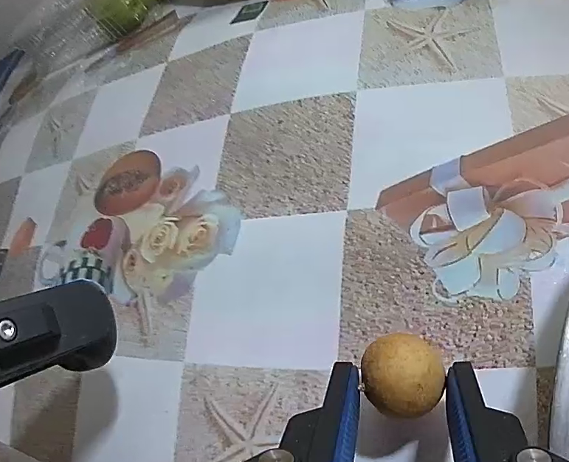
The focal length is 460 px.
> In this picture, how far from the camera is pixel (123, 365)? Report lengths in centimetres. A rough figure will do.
19 cm
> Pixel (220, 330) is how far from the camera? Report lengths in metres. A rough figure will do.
0.18 m
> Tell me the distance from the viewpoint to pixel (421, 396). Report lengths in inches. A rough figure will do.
4 in
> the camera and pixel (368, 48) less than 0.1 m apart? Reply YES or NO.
NO
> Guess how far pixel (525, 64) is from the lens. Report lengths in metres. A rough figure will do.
0.17 m
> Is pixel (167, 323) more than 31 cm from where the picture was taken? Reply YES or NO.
NO
